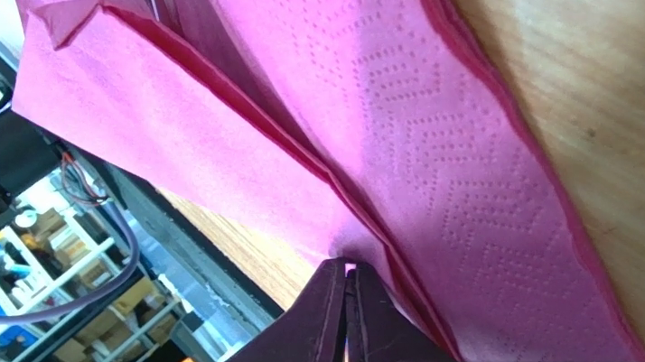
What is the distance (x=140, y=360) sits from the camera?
4.78 m

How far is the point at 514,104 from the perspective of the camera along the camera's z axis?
67mm

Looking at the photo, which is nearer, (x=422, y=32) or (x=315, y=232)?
(x=422, y=32)

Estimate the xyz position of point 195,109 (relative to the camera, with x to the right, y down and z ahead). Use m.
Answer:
(-0.027, -0.015, 0.128)

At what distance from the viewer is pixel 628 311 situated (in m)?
0.08

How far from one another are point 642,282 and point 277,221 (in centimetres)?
9.7

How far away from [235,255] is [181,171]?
0.15m

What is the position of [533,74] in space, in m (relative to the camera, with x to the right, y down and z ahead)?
(0.023, -0.012, 0.062)

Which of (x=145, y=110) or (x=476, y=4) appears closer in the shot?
(x=476, y=4)

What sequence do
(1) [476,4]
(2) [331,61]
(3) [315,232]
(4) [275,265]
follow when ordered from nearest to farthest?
(1) [476,4], (2) [331,61], (3) [315,232], (4) [275,265]

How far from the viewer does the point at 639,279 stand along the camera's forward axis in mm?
71

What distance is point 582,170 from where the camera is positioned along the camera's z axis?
0.07 m

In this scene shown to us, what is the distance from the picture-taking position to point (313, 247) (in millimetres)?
149

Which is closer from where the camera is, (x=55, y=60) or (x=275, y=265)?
(x=55, y=60)

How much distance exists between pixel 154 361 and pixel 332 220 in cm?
497.2

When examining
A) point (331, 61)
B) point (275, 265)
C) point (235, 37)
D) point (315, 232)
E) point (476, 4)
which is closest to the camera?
point (476, 4)

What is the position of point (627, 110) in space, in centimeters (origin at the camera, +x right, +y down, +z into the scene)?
(3.0, -0.7, 5.6)

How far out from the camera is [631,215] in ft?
0.21

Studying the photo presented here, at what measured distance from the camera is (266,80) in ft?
0.35

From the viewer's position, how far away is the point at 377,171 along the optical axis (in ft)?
0.33

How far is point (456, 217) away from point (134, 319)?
5.09m

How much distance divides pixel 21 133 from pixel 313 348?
1.526 feet

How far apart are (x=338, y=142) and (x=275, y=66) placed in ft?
0.06
